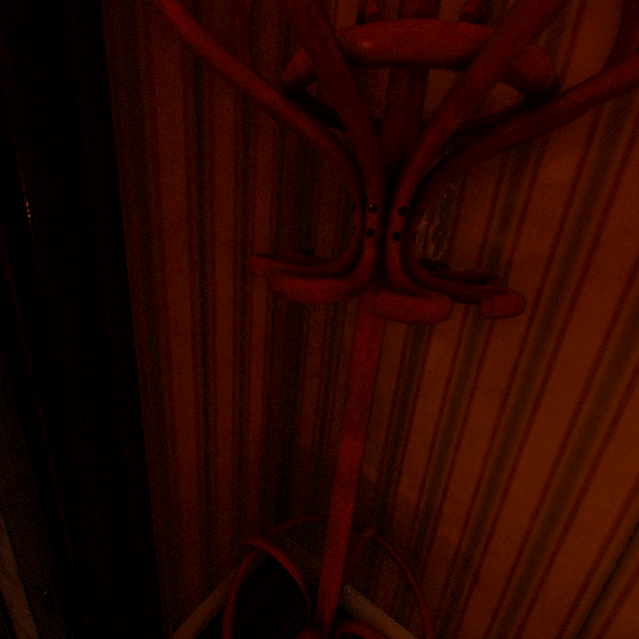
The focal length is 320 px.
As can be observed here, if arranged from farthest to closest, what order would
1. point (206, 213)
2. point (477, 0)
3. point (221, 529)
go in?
point (221, 529) > point (206, 213) > point (477, 0)

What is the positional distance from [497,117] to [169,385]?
1.02 m

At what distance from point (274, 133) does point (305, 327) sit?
0.70 metres

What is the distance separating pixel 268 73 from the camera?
3.13ft

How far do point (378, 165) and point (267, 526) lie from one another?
1.81m

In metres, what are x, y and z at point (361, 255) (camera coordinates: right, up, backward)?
(0.07, 0.11, -0.55)

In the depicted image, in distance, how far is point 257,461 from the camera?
1.44 meters

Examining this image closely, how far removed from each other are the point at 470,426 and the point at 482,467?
0.45ft

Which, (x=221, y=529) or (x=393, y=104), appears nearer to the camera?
(x=393, y=104)

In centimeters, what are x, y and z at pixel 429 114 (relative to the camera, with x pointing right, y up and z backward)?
(31, 57, -89)

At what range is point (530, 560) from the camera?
993 millimetres

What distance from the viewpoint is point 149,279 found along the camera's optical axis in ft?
2.70

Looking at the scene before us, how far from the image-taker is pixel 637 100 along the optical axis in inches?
26.1

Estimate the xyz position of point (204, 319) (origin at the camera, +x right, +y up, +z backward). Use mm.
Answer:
(-360, 2, -996)

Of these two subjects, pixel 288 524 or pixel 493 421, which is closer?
pixel 493 421

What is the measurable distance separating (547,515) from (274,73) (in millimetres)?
1551

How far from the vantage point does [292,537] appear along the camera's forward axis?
65.9 inches

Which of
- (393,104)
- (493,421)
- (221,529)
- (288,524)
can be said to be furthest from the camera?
(221,529)

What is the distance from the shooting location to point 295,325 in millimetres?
1342

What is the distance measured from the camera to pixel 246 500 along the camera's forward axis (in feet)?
4.75

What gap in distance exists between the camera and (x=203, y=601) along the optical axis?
1.38m

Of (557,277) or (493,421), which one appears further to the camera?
(493,421)

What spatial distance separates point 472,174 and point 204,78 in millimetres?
737
